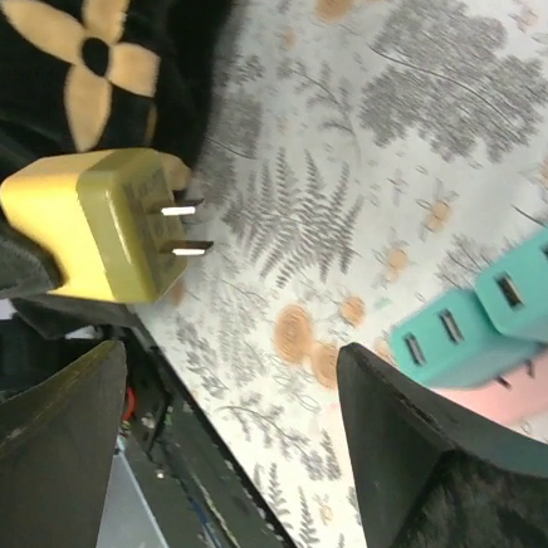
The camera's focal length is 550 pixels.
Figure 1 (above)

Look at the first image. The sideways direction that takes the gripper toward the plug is left.
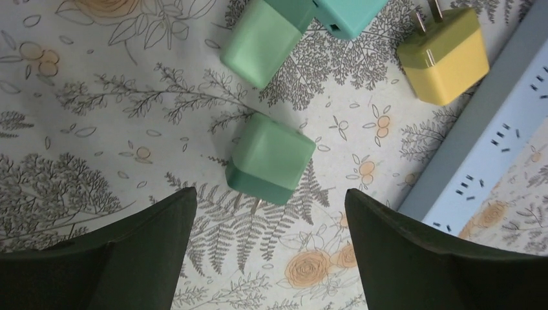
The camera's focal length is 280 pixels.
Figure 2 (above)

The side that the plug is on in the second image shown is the right.
